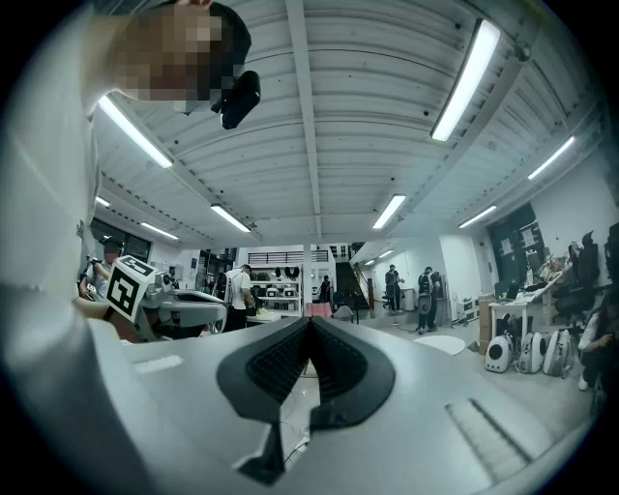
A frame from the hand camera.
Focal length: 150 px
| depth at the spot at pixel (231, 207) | 2.86 m |
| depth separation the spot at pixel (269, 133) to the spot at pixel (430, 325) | 1.26 m |
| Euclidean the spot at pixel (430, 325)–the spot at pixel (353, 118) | 4.31 m |
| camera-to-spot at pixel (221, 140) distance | 1.37 m |
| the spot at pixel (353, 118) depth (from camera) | 1.22 m |
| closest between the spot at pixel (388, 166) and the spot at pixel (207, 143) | the spot at pixel (207, 143) |
